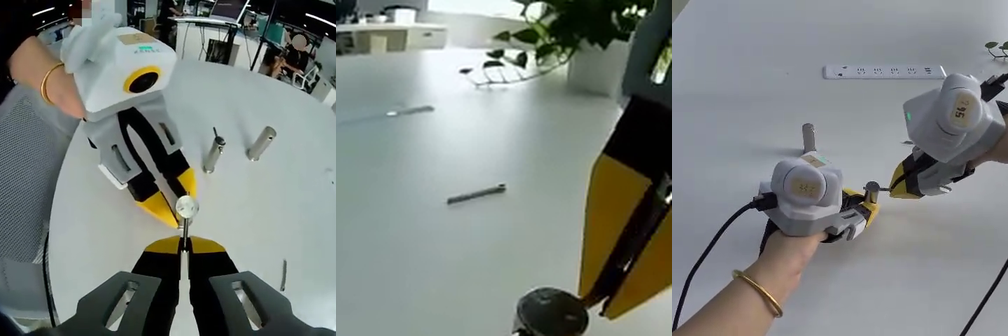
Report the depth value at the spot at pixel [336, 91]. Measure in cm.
55.8
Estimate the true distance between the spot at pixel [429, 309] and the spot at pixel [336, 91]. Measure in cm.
49.8
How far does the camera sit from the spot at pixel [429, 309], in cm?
17.0
